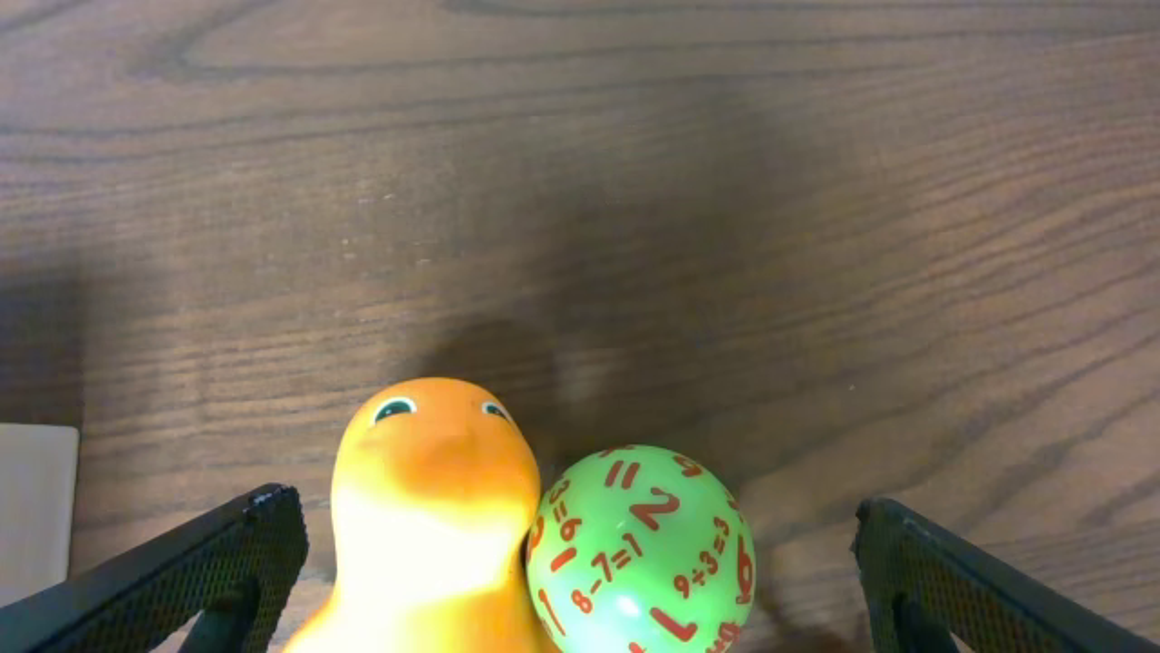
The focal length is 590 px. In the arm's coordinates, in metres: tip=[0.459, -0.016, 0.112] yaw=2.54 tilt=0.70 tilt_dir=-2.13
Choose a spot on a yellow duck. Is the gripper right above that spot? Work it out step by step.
Yellow duck: at (437, 474)
Going straight down, the gripper lands at: (582, 519)
Gap right in the picture ≈ -0.038 m
Gap up in the picture ≈ 0.011 m
Picture right, in the arm's axes = (cos(yaw), sin(yaw)) = (cos(2.54), sin(2.54)) = (-0.824, 0.566)
Picture up, in the arm's axes = (-sin(yaw), cos(yaw)) = (-0.566, -0.824)
Move = gap right × picture right + gap up × picture up = -0.038 × (-0.824, 0.566) + 0.011 × (-0.566, -0.824) = (0.025, -0.031) m
Goal = tip + move = (0.459, -0.016) + (0.025, -0.031) = (0.484, -0.047) m
Length of the move = √(0.025² + (-0.031)²) = 0.040 m
Lined up (within 0.02 m)? 0.040 ≥ 0.02, so no
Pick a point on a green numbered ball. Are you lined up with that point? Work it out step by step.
Green numbered ball: at (642, 572)
Going straight down, the gripper lands at: (582, 519)
Gap right in the picture ≈ 0.015 m
Gap up in the picture ≈ -0.013 m
Picture right, in the arm's axes = (cos(yaw), sin(yaw)) = (cos(2.54), sin(2.54)) = (-0.824, 0.566)
Picture up, in the arm's axes = (-sin(yaw), cos(yaw)) = (-0.566, -0.824)
Move = gap right × picture right + gap up × picture up = 0.015 × (-0.824, 0.566) + (-0.013) × (-0.566, -0.824) = (-0.005, 0.019) m
Goal = tip + move = (0.459, -0.016) + (-0.005, 0.019) = (0.454, 0.003) m
Length of the move = √((-0.005)² + 0.019²) = 0.01965 m
Lined up (within 0.02 m)? 0.01965 < 0.02, so yes
